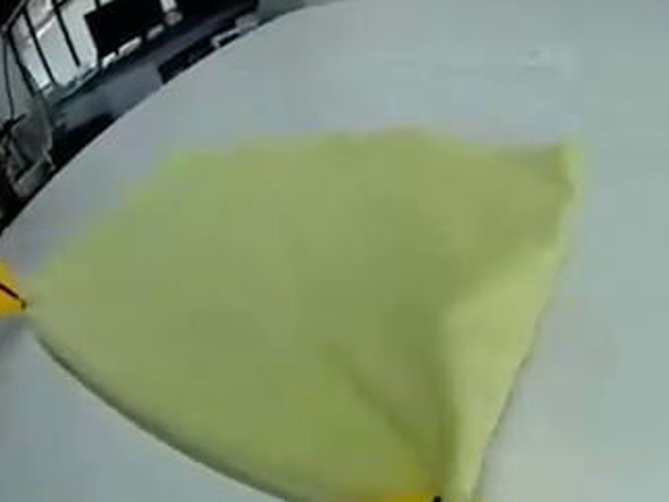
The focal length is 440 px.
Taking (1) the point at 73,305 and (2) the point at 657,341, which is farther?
(1) the point at 73,305

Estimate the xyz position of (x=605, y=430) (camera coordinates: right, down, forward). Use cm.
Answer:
(8.5, 5.8, 11.2)

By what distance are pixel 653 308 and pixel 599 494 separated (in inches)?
3.19

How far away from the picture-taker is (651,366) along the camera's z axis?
0.121 meters

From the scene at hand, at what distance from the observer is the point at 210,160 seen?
0.364 m

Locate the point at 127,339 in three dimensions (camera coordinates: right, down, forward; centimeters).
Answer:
(-11.9, 4.5, 22.4)

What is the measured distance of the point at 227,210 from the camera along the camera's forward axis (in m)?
0.285

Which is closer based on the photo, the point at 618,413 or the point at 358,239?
the point at 618,413

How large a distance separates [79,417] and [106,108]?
8.371 feet

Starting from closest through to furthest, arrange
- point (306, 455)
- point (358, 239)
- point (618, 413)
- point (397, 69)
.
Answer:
1. point (618, 413)
2. point (306, 455)
3. point (358, 239)
4. point (397, 69)

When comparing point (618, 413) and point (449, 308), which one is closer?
point (618, 413)

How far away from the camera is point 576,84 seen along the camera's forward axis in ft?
0.984

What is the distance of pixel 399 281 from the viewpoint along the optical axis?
7.26 inches

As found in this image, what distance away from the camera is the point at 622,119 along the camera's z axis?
0.244m

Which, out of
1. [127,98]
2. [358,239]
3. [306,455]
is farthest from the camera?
[127,98]

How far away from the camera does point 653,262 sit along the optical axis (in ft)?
0.502

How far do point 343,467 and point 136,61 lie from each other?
2375mm

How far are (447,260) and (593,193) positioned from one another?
0.297 ft

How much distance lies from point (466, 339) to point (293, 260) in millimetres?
102

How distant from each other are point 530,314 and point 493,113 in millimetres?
188

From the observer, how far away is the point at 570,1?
1.795ft

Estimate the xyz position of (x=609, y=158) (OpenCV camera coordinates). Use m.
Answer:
(0.155, -0.059, 0.215)

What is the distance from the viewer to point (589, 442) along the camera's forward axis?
11.2 cm
